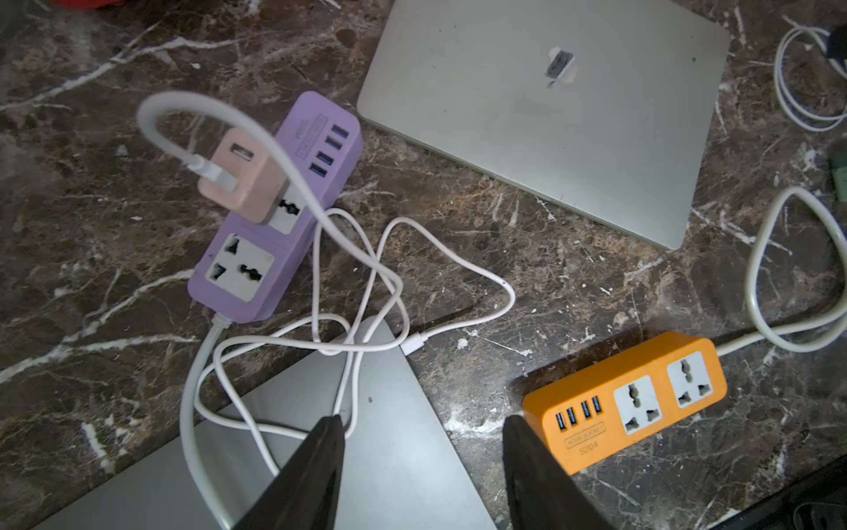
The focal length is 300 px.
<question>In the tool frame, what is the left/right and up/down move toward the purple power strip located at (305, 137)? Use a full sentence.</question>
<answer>The sideways and vertical offset from the gripper's axis to the purple power strip located at (305, 137) is 82 mm to the left and 68 mm up.</answer>
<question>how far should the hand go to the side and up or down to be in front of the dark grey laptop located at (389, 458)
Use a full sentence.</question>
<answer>In its own frame, the gripper should go toward the dark grey laptop located at (389, 458) by 22 mm to the left and 132 mm down.</answer>
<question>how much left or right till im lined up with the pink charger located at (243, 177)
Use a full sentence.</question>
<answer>The left/right displacement of the pink charger located at (243, 177) relative to the tool tip is 97 mm to the left.</answer>
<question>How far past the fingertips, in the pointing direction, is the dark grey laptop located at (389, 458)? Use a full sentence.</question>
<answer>Only counting the approach direction, the dark grey laptop located at (389, 458) is forward of the fingertip plane by 74 mm.</answer>
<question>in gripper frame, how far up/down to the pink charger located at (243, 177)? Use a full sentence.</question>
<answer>The up/down offset of the pink charger located at (243, 177) from the tool axis, in the tool frame, is 55 mm up.</answer>
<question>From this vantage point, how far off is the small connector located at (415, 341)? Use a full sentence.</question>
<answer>The camera sees the small connector located at (415, 341) at a depth of 231 mm.</answer>
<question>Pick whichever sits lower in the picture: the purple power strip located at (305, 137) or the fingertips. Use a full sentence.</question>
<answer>The fingertips are lower in the picture.</answer>
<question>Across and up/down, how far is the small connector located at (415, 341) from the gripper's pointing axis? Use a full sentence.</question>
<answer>Aligning the claw with the small connector located at (415, 341) in the gripper's own frame takes 3 mm to the left and 66 mm down.</answer>
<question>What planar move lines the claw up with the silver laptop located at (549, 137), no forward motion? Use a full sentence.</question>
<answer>The end effector points straight at the silver laptop located at (549, 137) after shifting 112 mm to the right and 64 mm up.</answer>
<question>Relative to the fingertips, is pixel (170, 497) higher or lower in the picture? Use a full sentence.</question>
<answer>In the picture, pixel (170, 497) appears lower than the fingertips.</answer>
